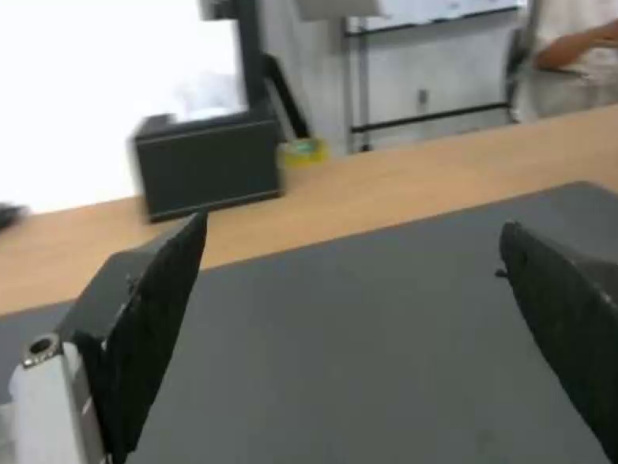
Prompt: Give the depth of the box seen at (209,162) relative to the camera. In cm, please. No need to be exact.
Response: 55 cm

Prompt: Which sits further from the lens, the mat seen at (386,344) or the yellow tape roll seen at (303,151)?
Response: the yellow tape roll

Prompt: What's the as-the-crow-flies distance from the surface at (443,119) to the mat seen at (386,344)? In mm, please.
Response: 3030 mm

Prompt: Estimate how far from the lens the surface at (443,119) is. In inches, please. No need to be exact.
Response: 121 in

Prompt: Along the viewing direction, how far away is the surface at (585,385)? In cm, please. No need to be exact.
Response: 9 cm

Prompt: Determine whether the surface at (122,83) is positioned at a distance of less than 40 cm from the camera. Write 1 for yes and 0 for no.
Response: 0

